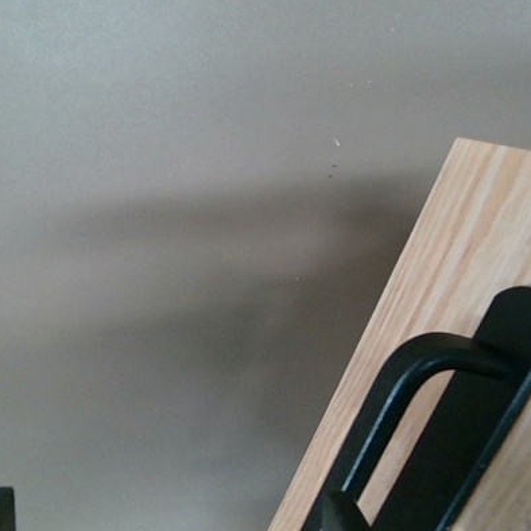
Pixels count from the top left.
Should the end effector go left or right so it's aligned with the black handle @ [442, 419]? right
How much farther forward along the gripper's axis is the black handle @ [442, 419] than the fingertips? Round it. approximately 1 centimeter
